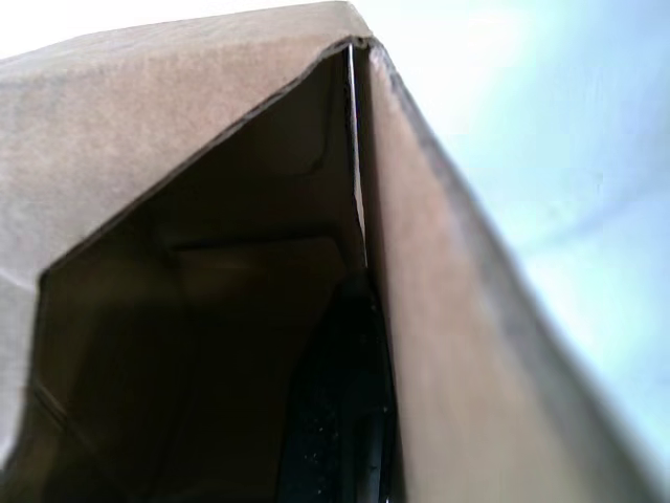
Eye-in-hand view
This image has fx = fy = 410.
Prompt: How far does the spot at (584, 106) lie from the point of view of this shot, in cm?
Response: 18.7 centimeters

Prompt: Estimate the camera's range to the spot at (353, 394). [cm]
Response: 6.4 centimeters

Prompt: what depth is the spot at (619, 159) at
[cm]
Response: 19.4 centimeters

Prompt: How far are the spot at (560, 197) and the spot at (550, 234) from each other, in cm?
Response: 1.8 centimeters

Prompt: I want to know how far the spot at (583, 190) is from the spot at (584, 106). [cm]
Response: 3.8 centimeters

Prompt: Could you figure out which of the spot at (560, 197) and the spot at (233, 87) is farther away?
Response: the spot at (560, 197)

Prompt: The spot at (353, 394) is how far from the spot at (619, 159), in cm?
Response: 19.6 centimeters

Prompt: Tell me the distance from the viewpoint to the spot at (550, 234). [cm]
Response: 19.7 centimeters

